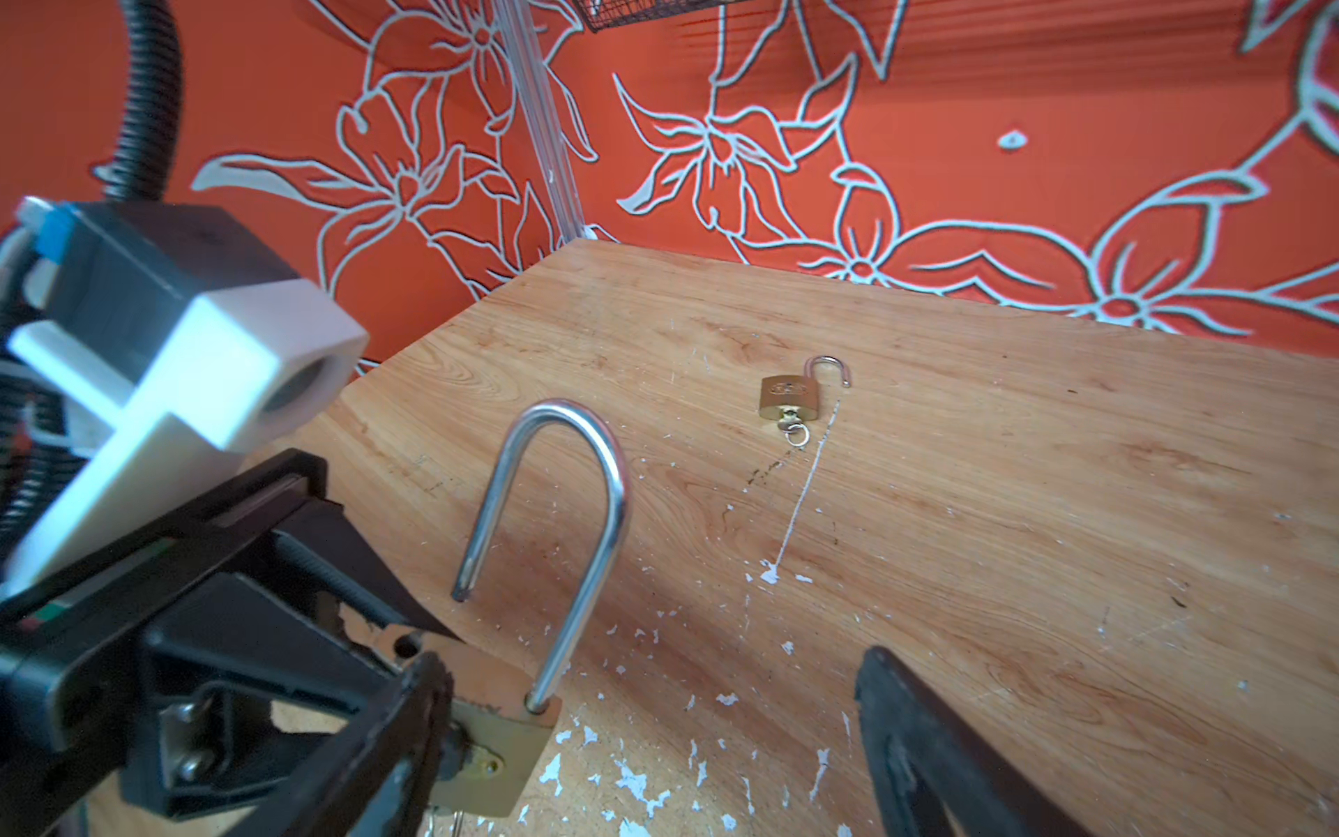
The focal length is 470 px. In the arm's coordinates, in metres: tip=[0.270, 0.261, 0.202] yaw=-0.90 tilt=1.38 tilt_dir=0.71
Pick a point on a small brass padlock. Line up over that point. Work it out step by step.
Small brass padlock: at (790, 395)
Going straight down, the gripper lands: below the picture
Gap right in the picture ≈ 0.092 m
Gap up in the picture ≈ 0.280 m
Picture right, in the arm's axes = (cos(yaw), sin(yaw)) = (cos(-0.90), sin(-0.90)) = (0.622, -0.783)
Picture up, in the arm's axes = (-sin(yaw), cos(yaw)) = (0.783, 0.622)
Move = gap right * picture right + gap up * picture up = 0.092 * (0.622, -0.783) + 0.280 * (0.783, 0.622) = (0.276, 0.102) m
New position = tip + move = (0.270, 0.261) + (0.276, 0.102) = (0.546, 0.363) m
Distance to move = sqrt(0.276^2 + 0.102^2) = 0.294 m
Lined up before the move (within 0.02 m)? 0.294 >= 0.02, so no
